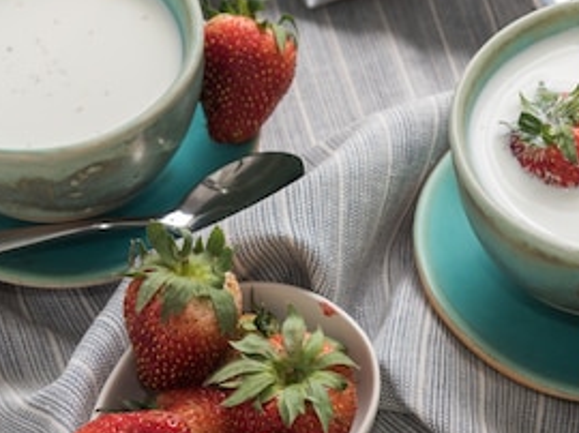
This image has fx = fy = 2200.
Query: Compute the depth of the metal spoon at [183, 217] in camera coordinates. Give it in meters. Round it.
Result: around 0.74 m
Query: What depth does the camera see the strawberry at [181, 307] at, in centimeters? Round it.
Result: around 67 cm
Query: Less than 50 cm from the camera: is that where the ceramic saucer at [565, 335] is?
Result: no
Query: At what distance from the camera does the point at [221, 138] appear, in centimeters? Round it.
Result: around 76 cm
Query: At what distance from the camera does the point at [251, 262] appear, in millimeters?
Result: around 733 mm
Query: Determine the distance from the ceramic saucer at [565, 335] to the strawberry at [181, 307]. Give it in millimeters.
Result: around 129 mm
